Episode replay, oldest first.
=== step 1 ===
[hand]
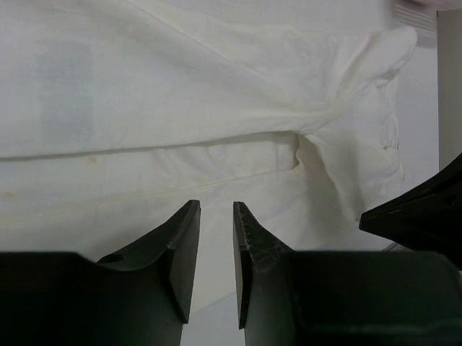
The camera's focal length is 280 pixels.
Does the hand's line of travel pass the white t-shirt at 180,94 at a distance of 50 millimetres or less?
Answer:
yep
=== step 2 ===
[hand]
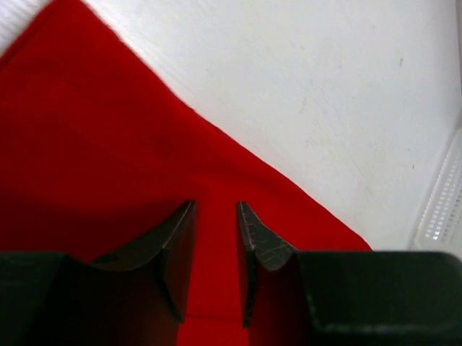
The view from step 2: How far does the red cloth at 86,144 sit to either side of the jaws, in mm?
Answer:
left: 53 millimetres
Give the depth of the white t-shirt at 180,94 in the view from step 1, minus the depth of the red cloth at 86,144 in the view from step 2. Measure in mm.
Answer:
105 millimetres
